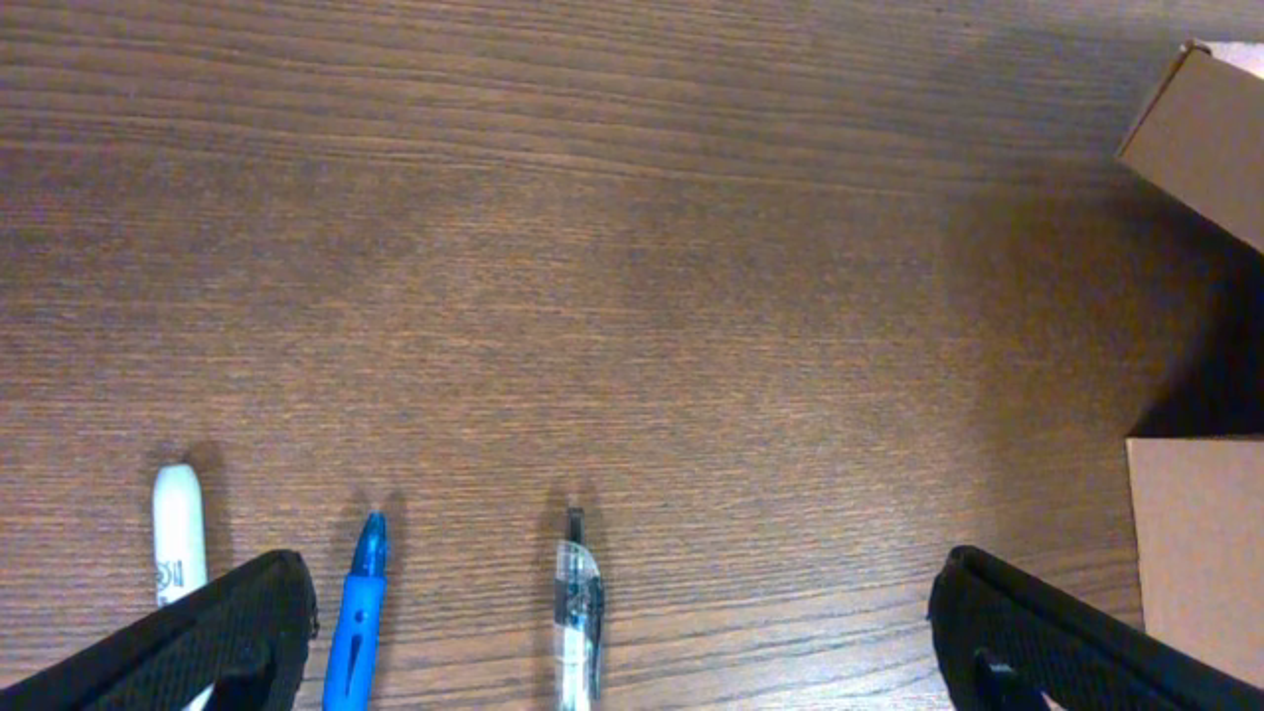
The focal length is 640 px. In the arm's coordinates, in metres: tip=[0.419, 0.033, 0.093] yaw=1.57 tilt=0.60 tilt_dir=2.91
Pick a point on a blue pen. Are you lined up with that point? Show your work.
Blue pen: at (352, 654)
Spot straight below the gripper: (577, 508)
Error right in the image ≈ -0.060 m
Error up in the image ≈ -0.037 m
Image right, in the arm's axes = (cos(yaw), sin(yaw)) = (cos(1.57), sin(1.57)) = (0.001, 1.000)
Image up, in the arm's axes = (-sin(yaw), cos(yaw)) = (-1.000, 0.001)
Move = error right · image right + error up · image up = -0.060 · (0.001, 1.000) + (-0.037) · (-1.000, 0.001) = (0.037, -0.060) m
Goal = tip + move = (0.419, 0.033) + (0.037, -0.060) = (0.456, -0.027) m
Distance to move = √(0.037² + (-0.060)²) = 0.070 m
Lined up (within 0.02 m)? 0.070 ≥ 0.02, so no
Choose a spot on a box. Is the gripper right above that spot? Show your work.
Box: at (1191, 147)
Spot straight below the gripper: (577, 508)
Error right in the image ≈ 0.193 m
Error up in the image ≈ 0.116 m
Image right, in the arm's axes = (cos(yaw), sin(yaw)) = (cos(1.57), sin(1.57)) = (0.001, 1.000)
Image up, in the arm's axes = (-sin(yaw), cos(yaw)) = (-1.000, 0.001)
Move = error right · image right + error up · image up = 0.193 · (0.001, 1.000) + 0.116 · (-1.000, 0.001) = (-0.116, 0.193) m
Goal = tip + move = (0.419, 0.033) + (-0.116, 0.193) = (0.303, 0.226) m
Distance to move = √((-0.116)² + 0.193²) = 0.225 m
Lined up (within 0.02 m)? 0.225 ≥ 0.02, so no
